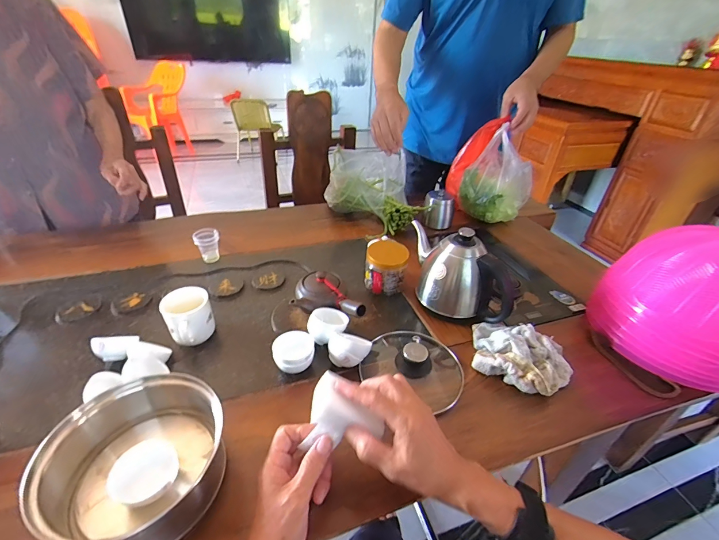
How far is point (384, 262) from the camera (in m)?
0.680
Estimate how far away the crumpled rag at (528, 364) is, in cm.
55.9
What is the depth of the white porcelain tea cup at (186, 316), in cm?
57.6
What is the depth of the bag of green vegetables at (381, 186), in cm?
95.3
